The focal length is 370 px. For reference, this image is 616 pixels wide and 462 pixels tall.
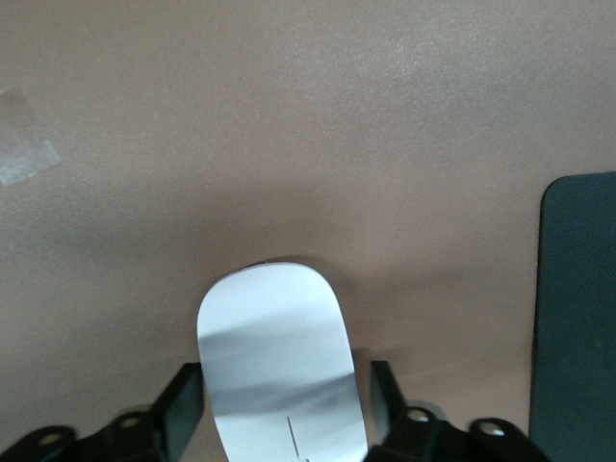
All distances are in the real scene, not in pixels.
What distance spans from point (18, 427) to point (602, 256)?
26.7 centimetres

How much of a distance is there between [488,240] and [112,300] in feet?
0.527

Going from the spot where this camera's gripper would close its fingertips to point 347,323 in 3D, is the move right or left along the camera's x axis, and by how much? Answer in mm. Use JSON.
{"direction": "right", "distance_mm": 26}

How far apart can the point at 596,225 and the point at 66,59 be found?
22.3cm

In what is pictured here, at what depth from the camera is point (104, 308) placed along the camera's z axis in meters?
0.153

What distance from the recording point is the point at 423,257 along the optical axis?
0.523ft

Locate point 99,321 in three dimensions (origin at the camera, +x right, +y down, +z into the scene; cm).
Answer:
(-8.8, 3.6, 15.4)

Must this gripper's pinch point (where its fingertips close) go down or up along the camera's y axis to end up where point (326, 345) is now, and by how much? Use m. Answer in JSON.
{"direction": "up", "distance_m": 0.019}

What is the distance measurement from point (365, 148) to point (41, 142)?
0.123 meters

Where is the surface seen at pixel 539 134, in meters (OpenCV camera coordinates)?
(0.094, -0.042, 0.153)

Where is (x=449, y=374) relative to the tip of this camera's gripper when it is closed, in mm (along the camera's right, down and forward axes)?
(75, 3, 8)

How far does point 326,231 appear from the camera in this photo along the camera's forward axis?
0.154 meters

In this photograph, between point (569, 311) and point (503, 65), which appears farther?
point (569, 311)

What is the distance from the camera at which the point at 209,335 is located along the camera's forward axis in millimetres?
145

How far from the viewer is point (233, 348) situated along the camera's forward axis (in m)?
0.145

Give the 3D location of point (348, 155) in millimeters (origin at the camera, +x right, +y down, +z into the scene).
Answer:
(15, -32, 148)

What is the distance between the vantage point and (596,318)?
17.2 cm

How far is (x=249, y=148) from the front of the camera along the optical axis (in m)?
0.145

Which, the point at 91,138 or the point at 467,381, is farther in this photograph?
the point at 467,381

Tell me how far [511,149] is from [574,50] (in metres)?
0.044

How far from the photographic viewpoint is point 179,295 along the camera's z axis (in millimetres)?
154

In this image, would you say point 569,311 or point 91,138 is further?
point 569,311

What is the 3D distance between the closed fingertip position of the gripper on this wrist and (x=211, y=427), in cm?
4.3

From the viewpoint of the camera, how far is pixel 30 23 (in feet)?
0.426

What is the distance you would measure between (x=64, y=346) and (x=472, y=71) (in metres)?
0.201
